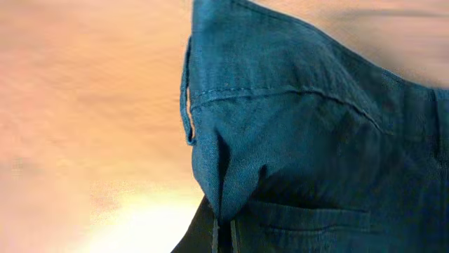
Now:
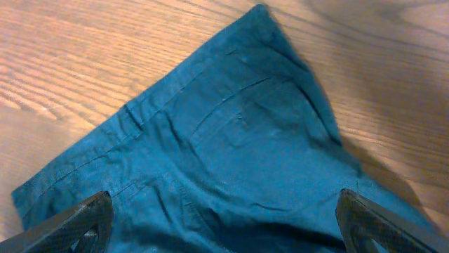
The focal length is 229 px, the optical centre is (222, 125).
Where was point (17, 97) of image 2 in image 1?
out of view
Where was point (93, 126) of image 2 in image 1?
out of view
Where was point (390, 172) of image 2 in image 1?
out of view
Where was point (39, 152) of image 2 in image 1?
out of view
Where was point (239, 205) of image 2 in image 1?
out of view
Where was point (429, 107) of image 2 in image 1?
out of view
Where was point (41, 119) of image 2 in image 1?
out of view
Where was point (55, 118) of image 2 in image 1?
out of view
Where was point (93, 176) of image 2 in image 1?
out of view
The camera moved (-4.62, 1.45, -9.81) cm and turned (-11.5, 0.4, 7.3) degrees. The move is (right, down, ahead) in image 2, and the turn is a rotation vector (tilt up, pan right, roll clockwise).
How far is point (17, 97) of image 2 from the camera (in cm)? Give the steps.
In image 1: out of view, so can't triangulate
Depth ≈ 32.9 cm
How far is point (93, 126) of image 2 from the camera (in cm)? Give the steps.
In image 1: out of view, so can't triangulate
Depth ≈ 31.3 cm
